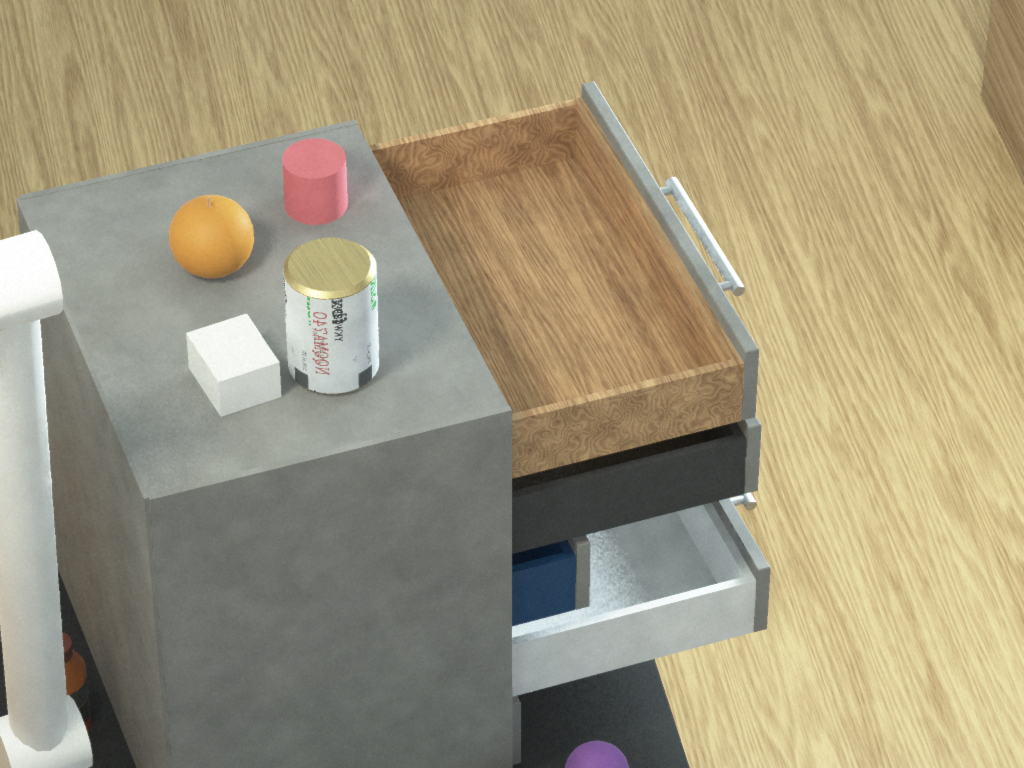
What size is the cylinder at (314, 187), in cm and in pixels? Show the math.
Real span ≈ 7.3 cm
Edge pixels: (312, 138), (317, 224)
Span in the image = sqrt((317 - 312)^2 + (224 - 138)^2) = 86 px
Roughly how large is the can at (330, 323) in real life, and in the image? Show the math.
Real span ≈ 12.6 cm
Edge pixels: (328, 238), (333, 394)
Span in the image = sqrt((333 - 328)^2 + (394 - 238)^2) = 156 px
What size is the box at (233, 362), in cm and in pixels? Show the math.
Real span ≈ 7.5 cm
Edge pixels: (220, 322), (248, 407)
Span in the image = sqrt((248 - 220)^2 + (407 - 322)^2) = 89 px
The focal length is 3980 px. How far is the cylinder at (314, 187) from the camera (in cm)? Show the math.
Distance = focal length * real span / span in the image = 3980 * 7.3 / 86 = 337.8 cm
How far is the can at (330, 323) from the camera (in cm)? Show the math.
Distance = focal length * real span / span in the image = 3980 * 12.6 / 156 = 321.5 cm
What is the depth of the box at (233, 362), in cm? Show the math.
Distance = focal length * real span / span in the image = 3980 * 7.5 / 89 = 335.4 cm
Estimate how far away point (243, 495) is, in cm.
315.2
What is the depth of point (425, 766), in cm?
344.0
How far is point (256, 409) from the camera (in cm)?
319.7
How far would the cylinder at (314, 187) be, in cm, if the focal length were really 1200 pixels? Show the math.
Distance = focal length * real span / span in the image = 1200 * 7.3 / 86 = 101.9 cm
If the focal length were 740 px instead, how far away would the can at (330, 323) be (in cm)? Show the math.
Distance = focal length * real span / span in the image = 740 * 12.6 / 156 = 59.8 cm
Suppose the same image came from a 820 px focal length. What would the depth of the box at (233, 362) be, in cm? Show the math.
Distance = focal length * real span / span in the image = 820 * 7.5 / 89 = 69.1 cm
